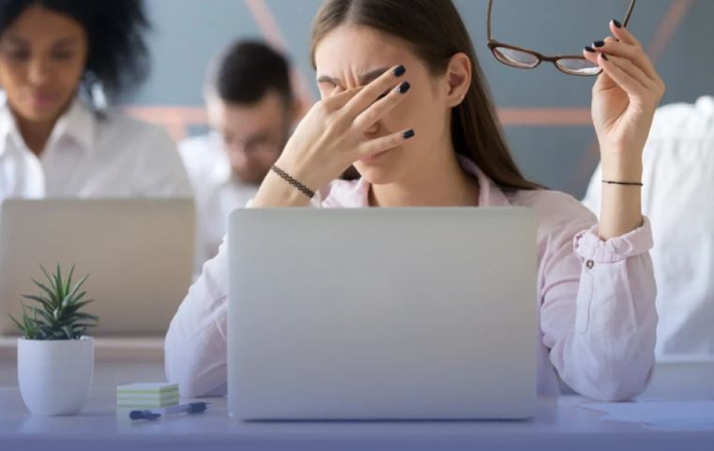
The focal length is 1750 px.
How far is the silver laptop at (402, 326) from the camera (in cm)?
195.5
